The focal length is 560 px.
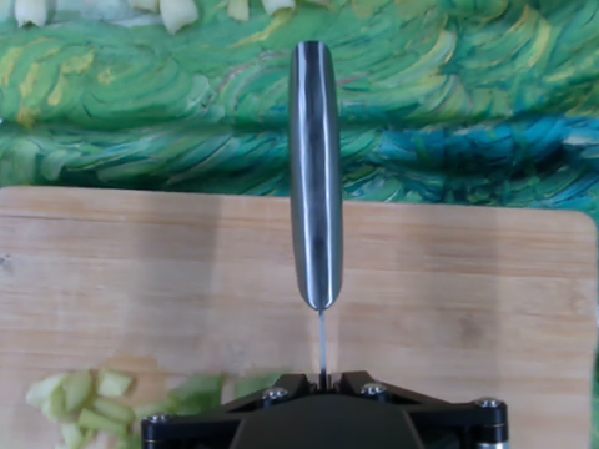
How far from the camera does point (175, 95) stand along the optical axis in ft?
1.14

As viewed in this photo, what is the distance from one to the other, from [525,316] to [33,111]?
12.21 inches

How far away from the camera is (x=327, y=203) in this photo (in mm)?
169

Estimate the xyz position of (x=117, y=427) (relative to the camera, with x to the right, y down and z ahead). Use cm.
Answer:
(-9.5, 10.6, 30.0)

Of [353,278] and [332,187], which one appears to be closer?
[332,187]

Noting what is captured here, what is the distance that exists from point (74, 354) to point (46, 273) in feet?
0.15

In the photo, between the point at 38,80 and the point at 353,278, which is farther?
the point at 38,80

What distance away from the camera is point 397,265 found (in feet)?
1.02

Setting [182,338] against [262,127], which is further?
[262,127]

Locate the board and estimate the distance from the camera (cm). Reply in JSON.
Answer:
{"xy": [462, 287], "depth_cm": 30.9}

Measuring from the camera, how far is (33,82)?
0.35 m

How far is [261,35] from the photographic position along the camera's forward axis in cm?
35.4

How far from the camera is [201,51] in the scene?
0.35 m

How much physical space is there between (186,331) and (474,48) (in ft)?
0.79

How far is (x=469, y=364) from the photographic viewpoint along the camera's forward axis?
0.994 ft

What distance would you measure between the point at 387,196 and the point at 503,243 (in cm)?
7.1

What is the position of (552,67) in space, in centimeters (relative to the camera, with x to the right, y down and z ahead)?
(15.5, -9.6, 34.1)

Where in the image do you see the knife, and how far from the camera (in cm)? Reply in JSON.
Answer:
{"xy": [315, 175], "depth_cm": 16.8}

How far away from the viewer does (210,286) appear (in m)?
0.31
